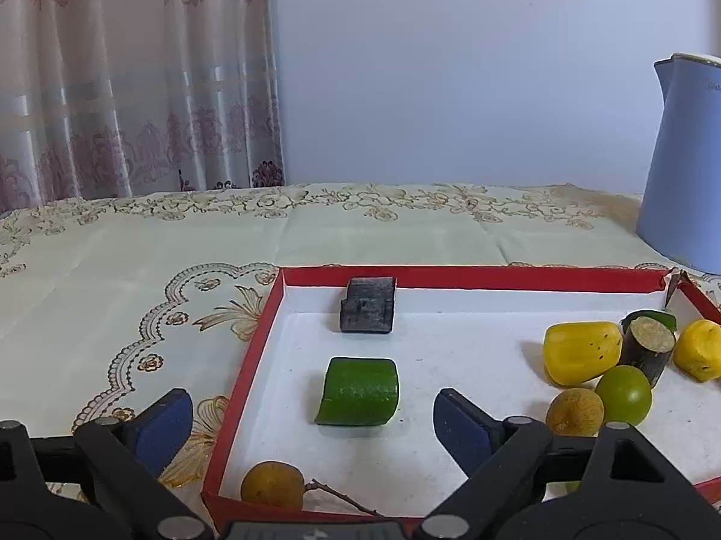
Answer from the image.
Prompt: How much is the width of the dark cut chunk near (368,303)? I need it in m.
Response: roughly 0.033 meters

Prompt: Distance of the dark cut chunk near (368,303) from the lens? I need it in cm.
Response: roughly 27.6 centimeters

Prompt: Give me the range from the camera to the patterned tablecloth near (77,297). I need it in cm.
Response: roughly 35.5 centimeters

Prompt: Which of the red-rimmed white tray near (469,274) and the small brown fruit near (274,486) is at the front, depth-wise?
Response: the small brown fruit

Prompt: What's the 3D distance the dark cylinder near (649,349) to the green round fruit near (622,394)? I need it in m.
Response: roughly 0.048 meters

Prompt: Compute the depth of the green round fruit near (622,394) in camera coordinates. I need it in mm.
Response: roughly 186 millimeters

